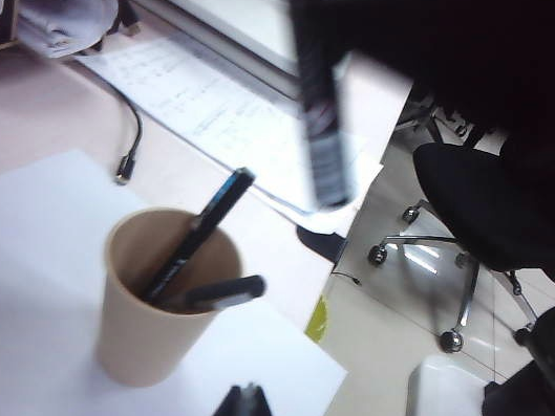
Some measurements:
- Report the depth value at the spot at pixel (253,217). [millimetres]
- 450 mm
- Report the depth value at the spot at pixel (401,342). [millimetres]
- 1446 mm
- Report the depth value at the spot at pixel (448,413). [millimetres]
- 380 mm
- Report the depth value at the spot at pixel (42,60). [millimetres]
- 494 mm
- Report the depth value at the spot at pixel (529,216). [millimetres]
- 1426 mm
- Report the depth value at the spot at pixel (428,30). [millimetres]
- 140 mm
